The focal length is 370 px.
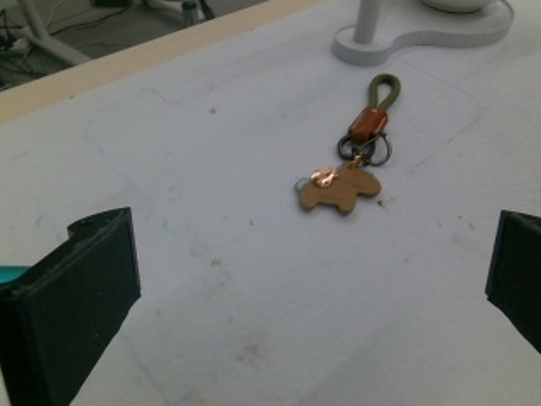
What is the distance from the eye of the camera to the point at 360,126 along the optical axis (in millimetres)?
276

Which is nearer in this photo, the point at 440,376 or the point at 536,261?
the point at 536,261

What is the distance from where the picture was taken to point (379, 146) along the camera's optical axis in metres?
0.28

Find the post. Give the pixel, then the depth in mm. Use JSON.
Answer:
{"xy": [369, 19], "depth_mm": 342}

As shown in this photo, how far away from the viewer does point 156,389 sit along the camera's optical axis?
6.67 inches

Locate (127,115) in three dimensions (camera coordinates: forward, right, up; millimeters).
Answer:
(299, -116, 71)

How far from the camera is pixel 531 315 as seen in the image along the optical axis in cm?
8.1

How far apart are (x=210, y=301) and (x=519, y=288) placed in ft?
0.49

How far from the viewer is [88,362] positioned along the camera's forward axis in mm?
71

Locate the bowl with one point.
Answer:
(457, 4)

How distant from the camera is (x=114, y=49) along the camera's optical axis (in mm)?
1593

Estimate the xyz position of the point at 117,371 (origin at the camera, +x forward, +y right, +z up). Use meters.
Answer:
(0.175, -0.073, -0.080)

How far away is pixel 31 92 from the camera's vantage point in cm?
31.8

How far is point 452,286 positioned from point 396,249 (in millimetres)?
36

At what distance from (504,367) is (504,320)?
2.6 centimetres

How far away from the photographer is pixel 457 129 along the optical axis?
29.7 cm

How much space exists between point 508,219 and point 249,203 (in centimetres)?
17.0

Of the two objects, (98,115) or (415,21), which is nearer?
(98,115)

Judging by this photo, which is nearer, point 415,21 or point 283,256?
point 283,256
